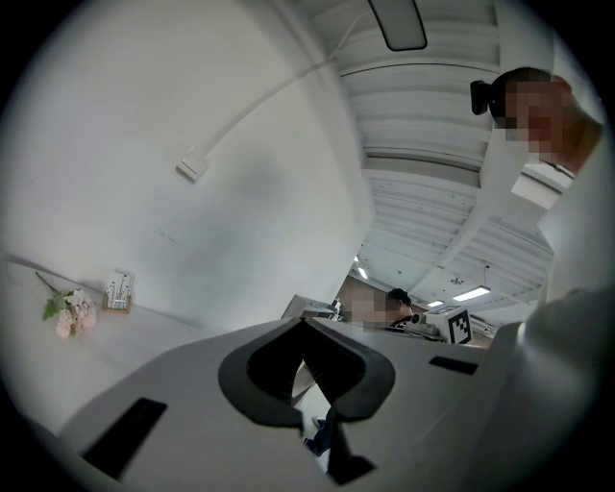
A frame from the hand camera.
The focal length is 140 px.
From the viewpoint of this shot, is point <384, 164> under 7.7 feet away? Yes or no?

Yes.

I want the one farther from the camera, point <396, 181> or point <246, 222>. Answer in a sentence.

Between point <396, 181> and point <246, 222>, the more distant from the lens is point <396, 181>.

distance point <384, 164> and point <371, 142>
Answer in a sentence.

The distance separating point <384, 164> and point <371, 142> is roughly 0.9 feet.

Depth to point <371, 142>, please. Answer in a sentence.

Point <371, 142> lies at roughly 4.0 feet from the camera.

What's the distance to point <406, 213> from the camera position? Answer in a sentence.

The camera is separated from point <406, 213> by 5.7 feet.

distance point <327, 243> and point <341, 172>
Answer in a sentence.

Measured point to point, point <327, 243> and point <341, 172> are 2.0 feet apart.

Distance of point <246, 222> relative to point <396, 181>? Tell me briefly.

Straight-line distance, point <396, 181> to point <246, 222>: 5.3 feet.

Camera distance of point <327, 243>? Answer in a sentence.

The camera depth at point <327, 243> is 4.0 feet.

